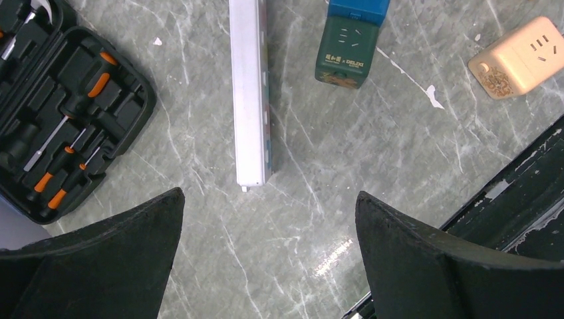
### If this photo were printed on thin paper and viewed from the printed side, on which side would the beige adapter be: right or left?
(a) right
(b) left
a

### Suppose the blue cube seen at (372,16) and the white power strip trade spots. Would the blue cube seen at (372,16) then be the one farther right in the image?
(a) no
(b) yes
a

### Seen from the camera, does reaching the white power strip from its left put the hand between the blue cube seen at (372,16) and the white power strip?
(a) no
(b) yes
a

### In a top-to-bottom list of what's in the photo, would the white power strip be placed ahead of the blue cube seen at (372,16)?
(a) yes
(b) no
b

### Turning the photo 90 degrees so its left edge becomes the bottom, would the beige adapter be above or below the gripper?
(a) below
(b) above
b

